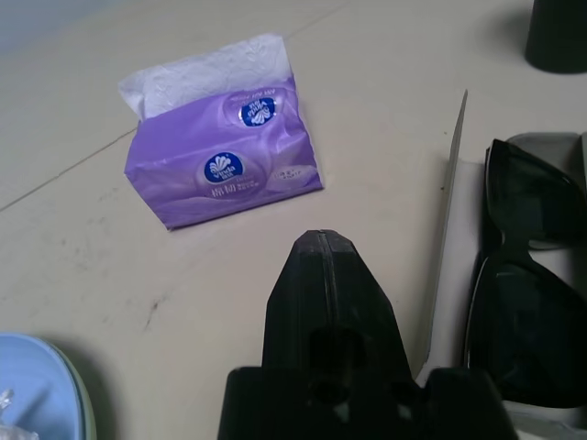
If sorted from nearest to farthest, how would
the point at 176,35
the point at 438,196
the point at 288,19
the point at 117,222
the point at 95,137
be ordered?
the point at 438,196
the point at 117,222
the point at 95,137
the point at 288,19
the point at 176,35

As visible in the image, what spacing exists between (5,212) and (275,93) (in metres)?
0.313

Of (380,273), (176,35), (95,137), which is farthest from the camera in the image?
(176,35)

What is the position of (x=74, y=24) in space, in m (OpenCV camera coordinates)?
(-0.466, -0.422, 0.758)

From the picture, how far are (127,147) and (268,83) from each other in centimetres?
20.5

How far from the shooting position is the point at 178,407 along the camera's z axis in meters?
0.185

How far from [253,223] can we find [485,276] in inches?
5.84

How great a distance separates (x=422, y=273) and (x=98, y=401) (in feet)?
0.635

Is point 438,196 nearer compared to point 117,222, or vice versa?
point 438,196

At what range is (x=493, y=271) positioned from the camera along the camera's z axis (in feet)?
0.522

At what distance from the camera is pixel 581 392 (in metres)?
0.127

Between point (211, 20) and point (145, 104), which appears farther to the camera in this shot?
point (211, 20)

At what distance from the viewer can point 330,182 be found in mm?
256

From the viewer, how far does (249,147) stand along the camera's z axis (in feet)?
0.716

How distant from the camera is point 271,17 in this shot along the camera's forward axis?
0.477 metres

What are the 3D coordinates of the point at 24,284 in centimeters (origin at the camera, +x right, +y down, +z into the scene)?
(-21.1, 4.9, 27.9)

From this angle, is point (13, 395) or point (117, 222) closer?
point (13, 395)

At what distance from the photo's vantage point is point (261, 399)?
61mm

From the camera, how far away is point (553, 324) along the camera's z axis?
0.143 metres

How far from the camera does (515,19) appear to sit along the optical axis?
1.051 feet

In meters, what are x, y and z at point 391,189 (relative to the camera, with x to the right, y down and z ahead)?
(0.065, -0.021, 0.237)

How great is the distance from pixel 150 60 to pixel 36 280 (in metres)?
0.353
